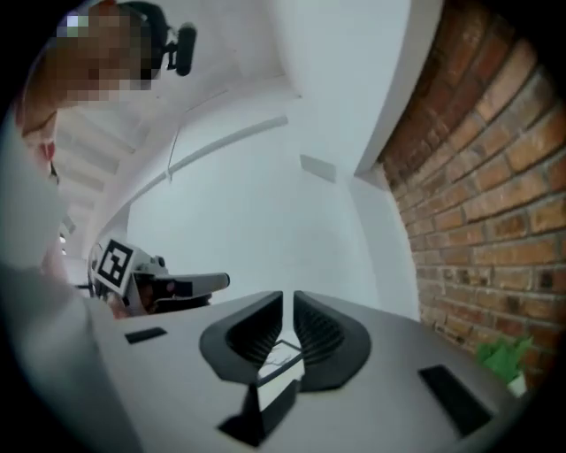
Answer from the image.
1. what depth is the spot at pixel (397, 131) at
0.358 m
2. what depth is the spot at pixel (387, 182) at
0.539 m
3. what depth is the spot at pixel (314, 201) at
0.762 m
